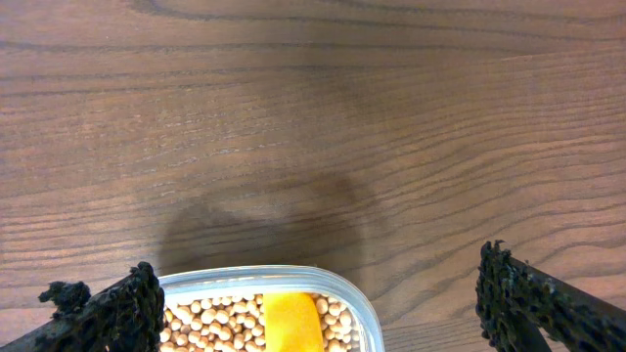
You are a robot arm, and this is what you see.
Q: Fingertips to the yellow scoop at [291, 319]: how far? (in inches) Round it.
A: 3 inches away.
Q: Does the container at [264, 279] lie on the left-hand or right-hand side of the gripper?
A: Left, I think.
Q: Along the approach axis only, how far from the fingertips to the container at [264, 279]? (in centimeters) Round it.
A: 5 centimeters.
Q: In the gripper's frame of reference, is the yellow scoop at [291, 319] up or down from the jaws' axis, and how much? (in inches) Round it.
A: The gripper should go 3 inches down.
